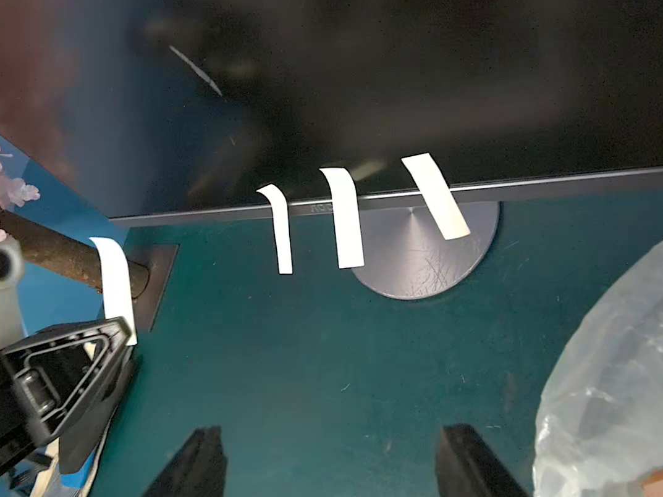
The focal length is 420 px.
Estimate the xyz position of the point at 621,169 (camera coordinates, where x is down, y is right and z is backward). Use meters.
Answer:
(-0.041, 0.160, -0.232)

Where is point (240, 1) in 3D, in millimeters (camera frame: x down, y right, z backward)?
(-118, -47, -204)

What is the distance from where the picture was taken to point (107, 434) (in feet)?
2.183

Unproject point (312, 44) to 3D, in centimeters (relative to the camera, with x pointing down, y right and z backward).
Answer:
(-10.2, -1.0, -21.5)

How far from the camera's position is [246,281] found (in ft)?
2.073

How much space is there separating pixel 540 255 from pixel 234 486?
0.435 meters

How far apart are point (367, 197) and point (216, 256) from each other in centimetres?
43.3

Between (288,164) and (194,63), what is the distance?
93 mm

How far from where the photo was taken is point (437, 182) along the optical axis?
277 millimetres

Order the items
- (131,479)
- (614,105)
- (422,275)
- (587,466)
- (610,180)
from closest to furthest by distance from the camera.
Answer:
1. (587,466)
2. (614,105)
3. (610,180)
4. (422,275)
5. (131,479)

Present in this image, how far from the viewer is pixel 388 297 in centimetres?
50.3

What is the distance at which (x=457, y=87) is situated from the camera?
21.5cm

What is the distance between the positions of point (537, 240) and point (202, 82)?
361mm

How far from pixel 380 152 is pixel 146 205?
0.290 metres

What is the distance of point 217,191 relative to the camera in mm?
373

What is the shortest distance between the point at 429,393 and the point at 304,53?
1.138 feet

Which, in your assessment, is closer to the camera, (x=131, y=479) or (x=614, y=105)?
(x=614, y=105)

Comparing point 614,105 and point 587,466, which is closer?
point 587,466

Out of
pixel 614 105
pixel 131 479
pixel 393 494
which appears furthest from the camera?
pixel 131 479

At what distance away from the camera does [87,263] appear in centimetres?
63.7

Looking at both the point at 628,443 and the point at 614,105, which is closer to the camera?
the point at 628,443

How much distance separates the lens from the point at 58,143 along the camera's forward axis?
38.4cm

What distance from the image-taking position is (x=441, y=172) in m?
0.271
